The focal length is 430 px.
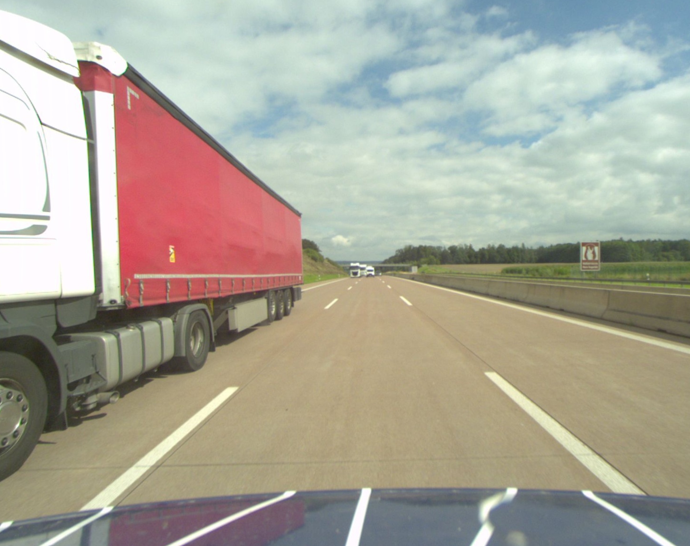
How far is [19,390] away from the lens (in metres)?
3.63

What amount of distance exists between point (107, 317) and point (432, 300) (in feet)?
57.4

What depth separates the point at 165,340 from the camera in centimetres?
619

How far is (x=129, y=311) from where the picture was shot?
16.8 feet

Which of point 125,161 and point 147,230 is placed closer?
point 125,161

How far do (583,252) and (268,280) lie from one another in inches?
2032

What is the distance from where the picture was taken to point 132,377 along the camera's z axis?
5.30 metres

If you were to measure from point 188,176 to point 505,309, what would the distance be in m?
12.7

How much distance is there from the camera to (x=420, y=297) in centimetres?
2381

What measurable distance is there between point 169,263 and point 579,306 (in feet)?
38.6

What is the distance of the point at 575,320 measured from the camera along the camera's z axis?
480 inches

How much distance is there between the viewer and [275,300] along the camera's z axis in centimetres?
1309

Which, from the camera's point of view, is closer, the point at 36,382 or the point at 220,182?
the point at 36,382

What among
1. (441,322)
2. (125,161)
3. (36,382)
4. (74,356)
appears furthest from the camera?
(441,322)

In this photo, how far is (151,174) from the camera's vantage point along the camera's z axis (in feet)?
18.5

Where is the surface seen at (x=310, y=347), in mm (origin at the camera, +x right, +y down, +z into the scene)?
(-713, 1630, 9417)

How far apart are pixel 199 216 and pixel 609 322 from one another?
10.2 m

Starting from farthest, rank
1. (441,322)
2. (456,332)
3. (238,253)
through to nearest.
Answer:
1. (441,322)
2. (456,332)
3. (238,253)

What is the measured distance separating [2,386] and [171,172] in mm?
3729

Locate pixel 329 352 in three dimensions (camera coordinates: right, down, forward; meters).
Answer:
(-0.29, 1.63, 8.85)

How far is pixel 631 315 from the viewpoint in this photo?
33.4 ft

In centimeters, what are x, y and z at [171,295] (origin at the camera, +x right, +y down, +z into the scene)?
(-242, 32, 617)

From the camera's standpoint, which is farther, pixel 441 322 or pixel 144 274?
pixel 441 322
